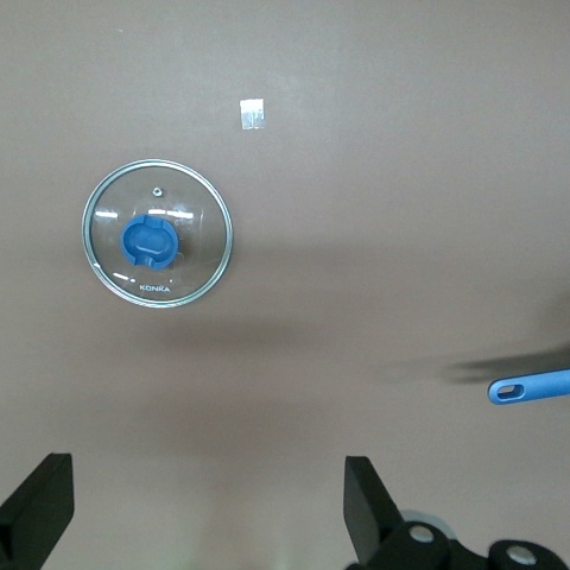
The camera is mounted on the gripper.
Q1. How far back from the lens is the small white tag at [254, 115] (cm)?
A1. 50.1 cm

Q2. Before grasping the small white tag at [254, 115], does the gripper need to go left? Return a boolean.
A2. False

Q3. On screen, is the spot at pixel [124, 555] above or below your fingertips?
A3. Below

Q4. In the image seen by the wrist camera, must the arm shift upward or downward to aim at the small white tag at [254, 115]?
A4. Up

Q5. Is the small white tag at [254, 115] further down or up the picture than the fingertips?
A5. Up

